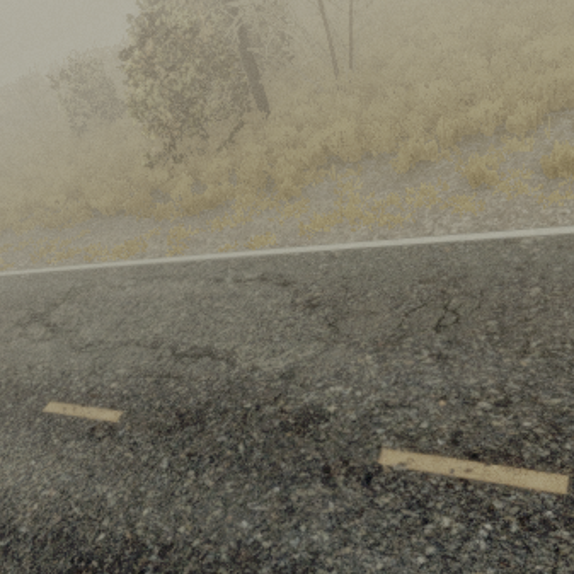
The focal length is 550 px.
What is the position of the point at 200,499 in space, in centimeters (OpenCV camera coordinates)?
(-89, 218, 525)

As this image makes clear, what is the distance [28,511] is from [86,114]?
1679 centimetres

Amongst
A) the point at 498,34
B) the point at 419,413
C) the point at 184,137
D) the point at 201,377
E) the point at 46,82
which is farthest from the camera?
the point at 46,82

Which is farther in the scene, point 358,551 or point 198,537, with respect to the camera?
point 198,537

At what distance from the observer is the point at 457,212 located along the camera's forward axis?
27.3ft

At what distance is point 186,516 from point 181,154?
10.6 meters

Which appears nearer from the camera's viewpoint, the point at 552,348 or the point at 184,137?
the point at 552,348

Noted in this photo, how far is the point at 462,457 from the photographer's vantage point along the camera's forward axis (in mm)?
4743

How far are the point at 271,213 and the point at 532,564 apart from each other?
7628 mm

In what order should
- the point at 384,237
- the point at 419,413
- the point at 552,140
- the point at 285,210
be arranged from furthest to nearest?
the point at 285,210 > the point at 552,140 > the point at 384,237 > the point at 419,413

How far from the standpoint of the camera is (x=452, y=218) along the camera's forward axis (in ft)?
27.1

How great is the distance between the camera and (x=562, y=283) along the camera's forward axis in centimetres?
618

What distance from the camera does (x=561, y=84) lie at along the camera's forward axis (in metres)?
9.74

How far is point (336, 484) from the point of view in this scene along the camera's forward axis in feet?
16.1

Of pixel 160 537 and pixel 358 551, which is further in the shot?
pixel 160 537

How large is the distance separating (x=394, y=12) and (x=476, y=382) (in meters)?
14.6

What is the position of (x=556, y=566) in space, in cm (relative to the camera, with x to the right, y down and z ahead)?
(192, 201, 381)

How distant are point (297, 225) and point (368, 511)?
595cm

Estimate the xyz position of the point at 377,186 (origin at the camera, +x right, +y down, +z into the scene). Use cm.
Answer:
(149, -162, 981)

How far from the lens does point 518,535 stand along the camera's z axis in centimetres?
406

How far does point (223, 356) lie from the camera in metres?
7.02

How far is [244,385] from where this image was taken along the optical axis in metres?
6.42

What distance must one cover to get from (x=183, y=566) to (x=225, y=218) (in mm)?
7157
